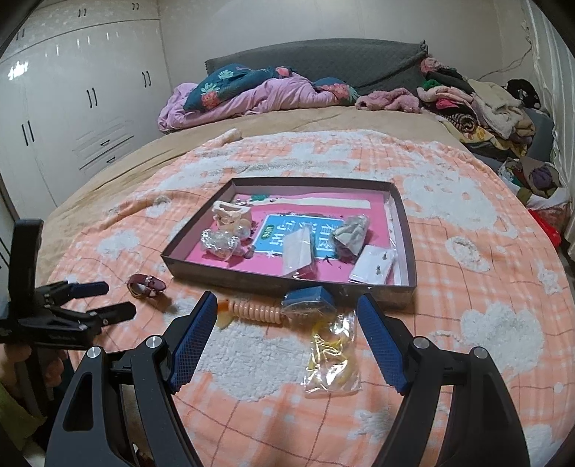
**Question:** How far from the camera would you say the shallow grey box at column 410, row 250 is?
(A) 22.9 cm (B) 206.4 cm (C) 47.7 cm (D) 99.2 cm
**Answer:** (A) 22.9 cm

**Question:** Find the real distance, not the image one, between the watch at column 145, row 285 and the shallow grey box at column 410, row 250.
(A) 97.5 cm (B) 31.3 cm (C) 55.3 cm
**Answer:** (B) 31.3 cm

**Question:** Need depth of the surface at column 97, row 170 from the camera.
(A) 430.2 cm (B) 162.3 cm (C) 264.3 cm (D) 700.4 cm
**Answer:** (B) 162.3 cm

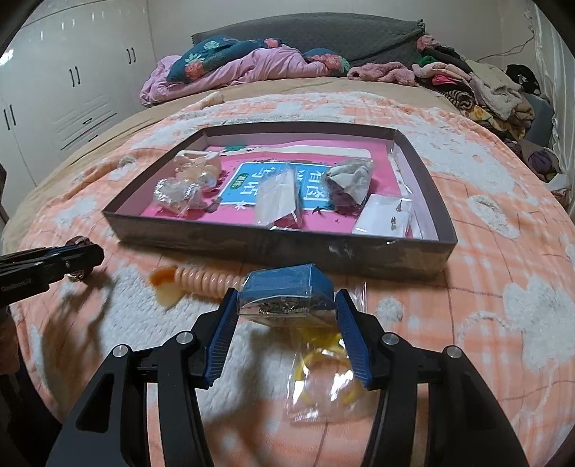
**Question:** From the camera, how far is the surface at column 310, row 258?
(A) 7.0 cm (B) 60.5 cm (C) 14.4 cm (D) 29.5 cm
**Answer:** (C) 14.4 cm

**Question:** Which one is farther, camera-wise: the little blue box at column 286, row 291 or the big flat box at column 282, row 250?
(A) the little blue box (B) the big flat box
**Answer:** (B) the big flat box

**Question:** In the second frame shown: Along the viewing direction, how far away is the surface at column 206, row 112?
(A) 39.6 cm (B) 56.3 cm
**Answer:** (B) 56.3 cm

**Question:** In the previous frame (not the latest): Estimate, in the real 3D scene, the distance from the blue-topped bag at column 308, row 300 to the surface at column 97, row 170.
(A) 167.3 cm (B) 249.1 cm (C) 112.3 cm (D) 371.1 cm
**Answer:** (B) 249.1 cm

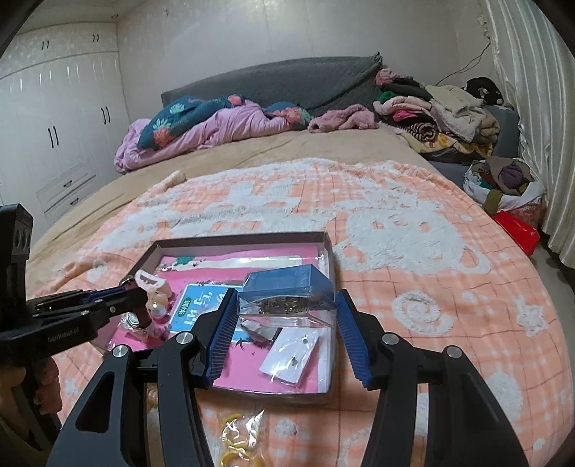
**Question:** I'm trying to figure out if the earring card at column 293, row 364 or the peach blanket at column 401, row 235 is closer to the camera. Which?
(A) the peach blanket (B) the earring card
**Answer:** (B) the earring card

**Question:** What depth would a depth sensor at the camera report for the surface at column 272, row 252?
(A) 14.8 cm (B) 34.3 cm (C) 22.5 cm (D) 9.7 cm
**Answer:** (B) 34.3 cm

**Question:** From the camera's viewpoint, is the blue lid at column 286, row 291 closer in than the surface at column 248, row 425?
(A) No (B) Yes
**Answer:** (B) Yes

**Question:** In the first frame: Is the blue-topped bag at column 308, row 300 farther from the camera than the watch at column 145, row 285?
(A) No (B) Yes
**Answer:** (A) No

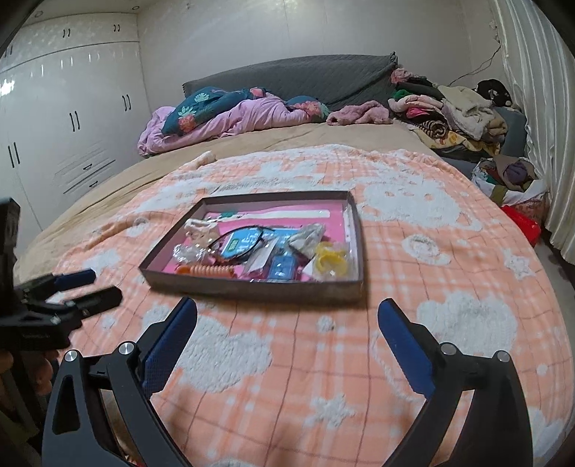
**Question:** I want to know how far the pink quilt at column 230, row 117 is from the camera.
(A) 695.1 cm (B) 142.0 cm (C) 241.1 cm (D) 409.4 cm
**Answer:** (B) 142.0 cm

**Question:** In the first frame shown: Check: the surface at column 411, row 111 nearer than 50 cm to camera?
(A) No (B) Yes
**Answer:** (A) No

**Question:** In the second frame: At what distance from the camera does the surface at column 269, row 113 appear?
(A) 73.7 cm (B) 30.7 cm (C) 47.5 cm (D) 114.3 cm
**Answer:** (C) 47.5 cm

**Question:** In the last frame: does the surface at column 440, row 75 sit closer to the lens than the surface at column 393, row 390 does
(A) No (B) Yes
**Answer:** (A) No

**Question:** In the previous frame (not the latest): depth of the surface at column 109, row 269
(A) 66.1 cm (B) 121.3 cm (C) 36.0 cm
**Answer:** (C) 36.0 cm

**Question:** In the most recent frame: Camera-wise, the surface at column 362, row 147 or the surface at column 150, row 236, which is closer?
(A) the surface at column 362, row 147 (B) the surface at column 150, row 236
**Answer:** (B) the surface at column 150, row 236

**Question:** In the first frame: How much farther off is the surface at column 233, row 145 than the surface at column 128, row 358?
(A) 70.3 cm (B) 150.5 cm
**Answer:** (A) 70.3 cm

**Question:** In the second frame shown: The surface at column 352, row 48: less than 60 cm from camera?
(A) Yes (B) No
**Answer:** (B) No

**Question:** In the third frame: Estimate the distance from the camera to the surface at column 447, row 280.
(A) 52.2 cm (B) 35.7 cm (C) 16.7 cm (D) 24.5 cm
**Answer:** (D) 24.5 cm

